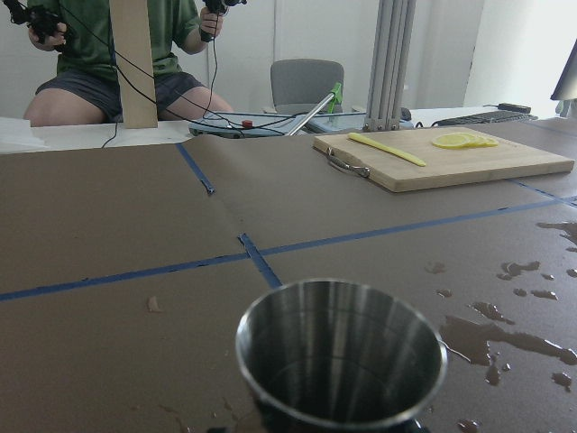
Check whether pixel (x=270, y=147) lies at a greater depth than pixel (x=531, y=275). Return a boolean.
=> True
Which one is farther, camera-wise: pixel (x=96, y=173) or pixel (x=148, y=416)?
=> pixel (x=96, y=173)
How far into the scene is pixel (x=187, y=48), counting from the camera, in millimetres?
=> 1677
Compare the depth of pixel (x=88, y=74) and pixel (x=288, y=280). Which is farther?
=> pixel (x=88, y=74)
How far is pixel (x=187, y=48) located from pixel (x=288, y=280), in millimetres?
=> 1584
